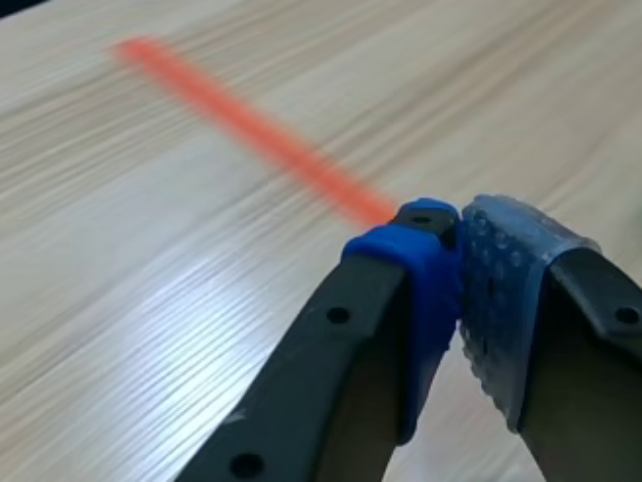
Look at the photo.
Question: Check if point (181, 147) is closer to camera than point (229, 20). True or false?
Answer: true

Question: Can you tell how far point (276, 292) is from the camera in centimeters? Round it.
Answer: ~33 centimeters

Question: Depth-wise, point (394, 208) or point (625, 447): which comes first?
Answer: point (625, 447)

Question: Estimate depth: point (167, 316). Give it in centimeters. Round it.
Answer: ~32 centimeters

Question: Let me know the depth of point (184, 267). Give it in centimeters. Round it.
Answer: ~34 centimeters

